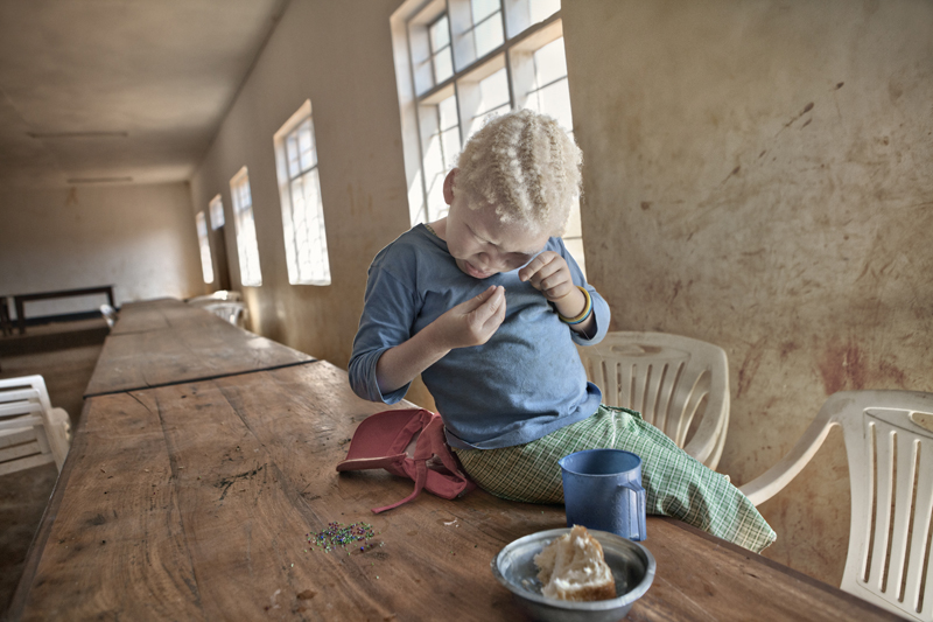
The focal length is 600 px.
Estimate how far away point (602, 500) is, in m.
0.781
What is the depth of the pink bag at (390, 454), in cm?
112.0
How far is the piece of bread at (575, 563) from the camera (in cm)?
64.0
